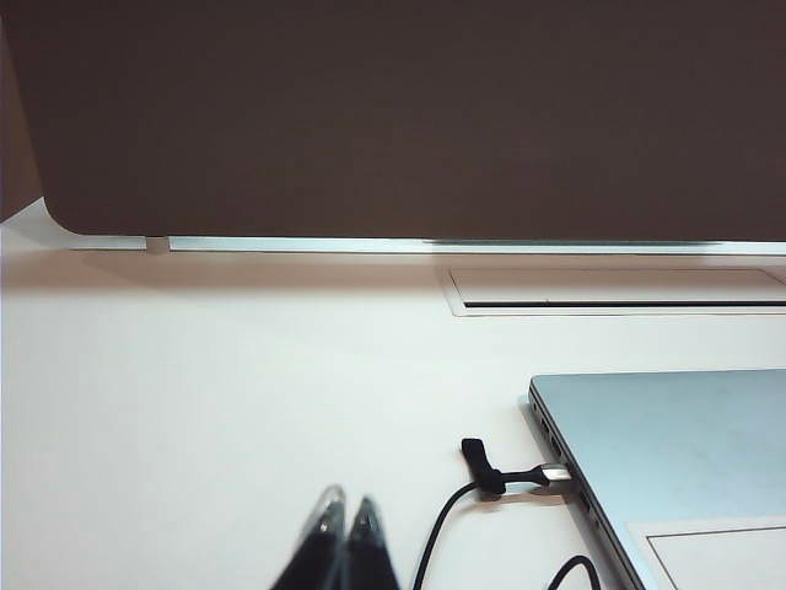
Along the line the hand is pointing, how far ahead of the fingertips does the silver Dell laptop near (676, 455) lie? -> 17.8 cm
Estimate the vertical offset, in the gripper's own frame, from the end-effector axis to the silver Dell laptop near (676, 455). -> down: 16.0 cm
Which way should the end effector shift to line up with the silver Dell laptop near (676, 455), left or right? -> right
